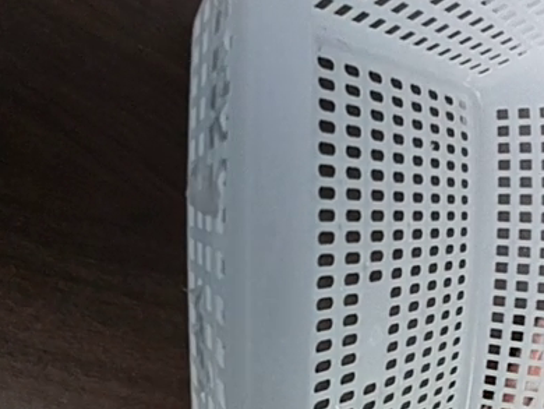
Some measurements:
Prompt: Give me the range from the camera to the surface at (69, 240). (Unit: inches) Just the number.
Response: 6

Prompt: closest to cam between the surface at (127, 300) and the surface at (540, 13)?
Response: surface at (127, 300)

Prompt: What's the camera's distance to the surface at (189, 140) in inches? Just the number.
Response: 7

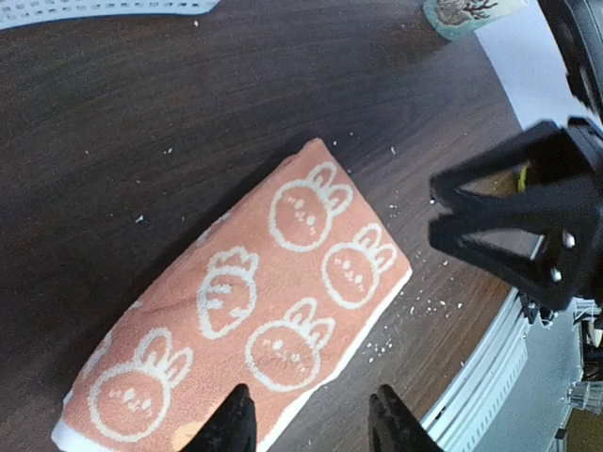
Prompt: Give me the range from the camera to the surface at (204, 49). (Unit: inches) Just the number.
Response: 8

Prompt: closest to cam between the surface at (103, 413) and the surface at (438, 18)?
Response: surface at (103, 413)

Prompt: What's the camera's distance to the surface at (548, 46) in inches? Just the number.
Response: 16

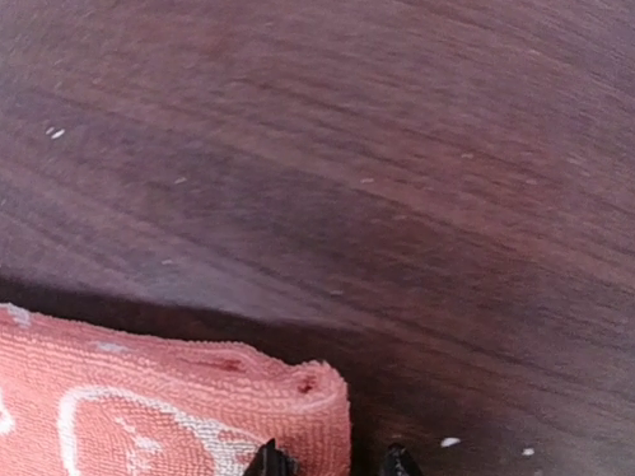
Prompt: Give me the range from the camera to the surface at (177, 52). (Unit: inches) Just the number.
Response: 4

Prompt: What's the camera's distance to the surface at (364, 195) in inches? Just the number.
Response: 4

